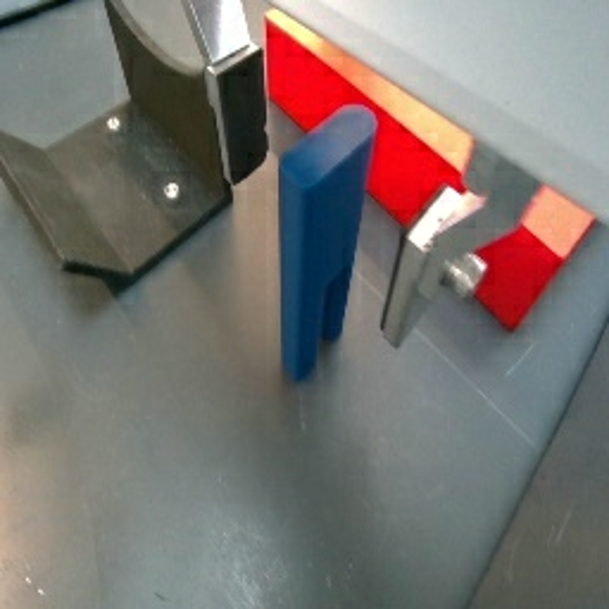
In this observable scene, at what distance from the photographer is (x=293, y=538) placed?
0.533 ft

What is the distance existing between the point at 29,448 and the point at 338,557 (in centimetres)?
15.1

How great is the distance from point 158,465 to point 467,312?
180mm

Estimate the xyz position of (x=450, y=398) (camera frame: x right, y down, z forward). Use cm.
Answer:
(8.0, 3.7, 19.3)

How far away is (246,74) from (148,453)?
0.14 meters

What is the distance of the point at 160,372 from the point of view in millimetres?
196

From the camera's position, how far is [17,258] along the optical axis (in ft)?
0.75

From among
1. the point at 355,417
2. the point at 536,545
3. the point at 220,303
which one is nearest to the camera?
the point at 536,545

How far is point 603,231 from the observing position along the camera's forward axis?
9.81 inches

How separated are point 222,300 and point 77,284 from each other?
8.8 centimetres

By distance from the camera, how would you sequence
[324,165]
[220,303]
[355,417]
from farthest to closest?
1. [220,303]
2. [355,417]
3. [324,165]

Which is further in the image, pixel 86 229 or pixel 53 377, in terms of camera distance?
pixel 86 229

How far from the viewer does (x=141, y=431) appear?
182mm

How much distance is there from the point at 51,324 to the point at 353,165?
0.601 ft

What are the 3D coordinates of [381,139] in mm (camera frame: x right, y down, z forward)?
(52, -77, 230)

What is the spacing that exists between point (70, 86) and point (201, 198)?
16.7 centimetres

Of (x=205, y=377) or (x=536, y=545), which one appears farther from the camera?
(x=205, y=377)

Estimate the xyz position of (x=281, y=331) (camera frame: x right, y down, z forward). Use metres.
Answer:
(-0.007, 0.010, 0.175)

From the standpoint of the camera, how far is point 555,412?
19.1 centimetres

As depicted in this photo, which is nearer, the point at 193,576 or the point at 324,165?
the point at 324,165

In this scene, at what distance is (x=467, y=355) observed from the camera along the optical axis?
205 millimetres

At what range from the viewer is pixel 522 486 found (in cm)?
17.5

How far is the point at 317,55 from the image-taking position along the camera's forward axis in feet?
0.80
